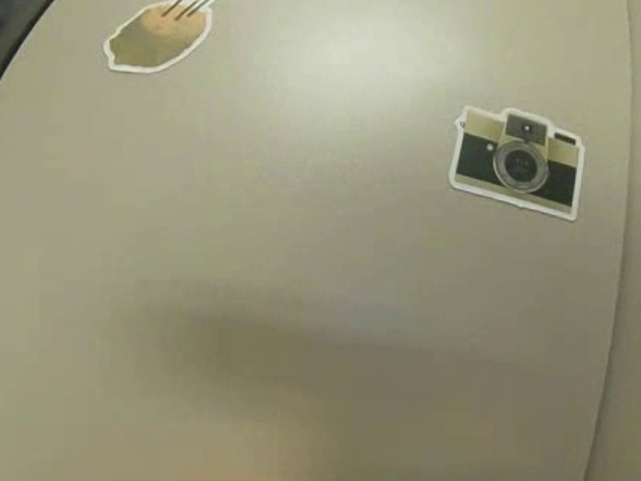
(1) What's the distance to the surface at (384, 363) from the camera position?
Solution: 13.9 centimeters
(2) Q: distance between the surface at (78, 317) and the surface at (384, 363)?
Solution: 9.8 centimeters
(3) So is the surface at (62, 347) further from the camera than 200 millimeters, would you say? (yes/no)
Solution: no
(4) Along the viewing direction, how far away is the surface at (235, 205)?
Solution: 14.4 centimeters
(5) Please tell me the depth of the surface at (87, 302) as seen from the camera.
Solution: 13.6 centimeters
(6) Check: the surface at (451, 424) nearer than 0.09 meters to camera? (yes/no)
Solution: no
